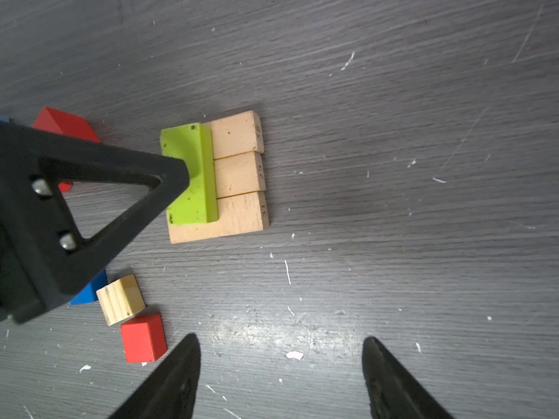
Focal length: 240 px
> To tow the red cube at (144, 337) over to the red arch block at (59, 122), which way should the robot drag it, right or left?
left
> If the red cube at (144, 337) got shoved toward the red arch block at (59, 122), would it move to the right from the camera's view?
no
